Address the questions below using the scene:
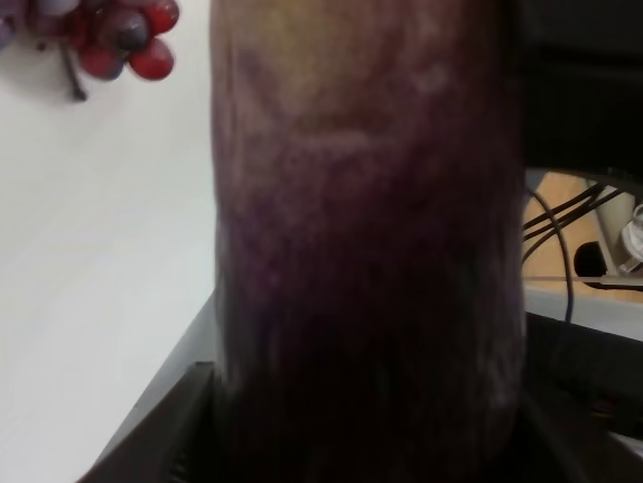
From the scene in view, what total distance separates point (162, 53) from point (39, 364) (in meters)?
0.14

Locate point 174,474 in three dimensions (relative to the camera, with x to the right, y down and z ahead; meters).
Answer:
(-0.018, 0.029, 0.085)

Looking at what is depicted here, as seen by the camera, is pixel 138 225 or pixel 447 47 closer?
pixel 447 47

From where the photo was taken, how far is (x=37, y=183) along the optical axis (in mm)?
290

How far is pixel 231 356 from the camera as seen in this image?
97 millimetres

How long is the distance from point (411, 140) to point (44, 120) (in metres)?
0.24

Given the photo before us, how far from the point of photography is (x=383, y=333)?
88mm

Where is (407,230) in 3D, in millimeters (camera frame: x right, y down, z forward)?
(11, -1, 86)

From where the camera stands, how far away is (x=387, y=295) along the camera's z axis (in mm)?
87

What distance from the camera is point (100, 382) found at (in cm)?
32.0

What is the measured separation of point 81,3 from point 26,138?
0.216ft

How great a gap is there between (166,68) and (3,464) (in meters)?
0.18

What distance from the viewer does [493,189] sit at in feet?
0.29

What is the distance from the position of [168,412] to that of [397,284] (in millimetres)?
38

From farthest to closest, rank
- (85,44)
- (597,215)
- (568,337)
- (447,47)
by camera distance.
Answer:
(597,215) > (568,337) > (85,44) > (447,47)

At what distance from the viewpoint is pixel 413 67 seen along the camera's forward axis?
8.3 centimetres

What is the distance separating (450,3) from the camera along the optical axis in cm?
8.3

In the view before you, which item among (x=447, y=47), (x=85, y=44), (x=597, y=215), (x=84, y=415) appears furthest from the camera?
(x=597, y=215)

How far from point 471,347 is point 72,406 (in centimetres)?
26.5

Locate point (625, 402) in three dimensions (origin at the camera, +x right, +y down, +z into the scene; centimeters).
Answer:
(20.6, 10.9, 46.3)

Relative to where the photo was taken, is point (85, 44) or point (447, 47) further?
point (85, 44)

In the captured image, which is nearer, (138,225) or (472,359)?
(472,359)

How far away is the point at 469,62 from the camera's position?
0.274 ft
